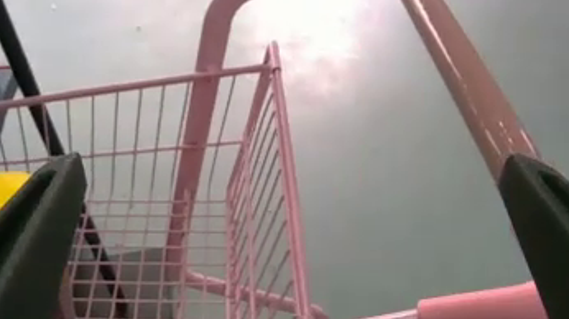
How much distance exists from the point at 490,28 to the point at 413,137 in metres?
0.726

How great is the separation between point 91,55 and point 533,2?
1726mm

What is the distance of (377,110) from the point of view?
1.723m

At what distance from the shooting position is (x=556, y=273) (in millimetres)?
102

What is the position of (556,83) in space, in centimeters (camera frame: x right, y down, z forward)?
(89.5, -24.9, 187.0)

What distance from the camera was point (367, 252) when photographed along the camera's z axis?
1.363m

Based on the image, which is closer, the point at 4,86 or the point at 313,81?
the point at 4,86

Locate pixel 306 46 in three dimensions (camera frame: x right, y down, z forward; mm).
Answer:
(74, -394, 1954)

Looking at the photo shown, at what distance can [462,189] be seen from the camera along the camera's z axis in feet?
4.949

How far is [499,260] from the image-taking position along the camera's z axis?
135.7cm

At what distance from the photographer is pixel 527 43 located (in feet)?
6.649

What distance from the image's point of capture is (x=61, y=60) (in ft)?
6.601

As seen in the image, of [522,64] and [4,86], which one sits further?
[522,64]

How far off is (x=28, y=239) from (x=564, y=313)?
3.82 inches

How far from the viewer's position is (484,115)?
310 mm

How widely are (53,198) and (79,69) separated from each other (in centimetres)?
202.1

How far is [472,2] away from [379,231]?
1249 mm

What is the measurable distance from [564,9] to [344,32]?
2.876ft

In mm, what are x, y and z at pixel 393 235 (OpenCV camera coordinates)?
(277, 199, 1401)

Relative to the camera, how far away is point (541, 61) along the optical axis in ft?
6.416
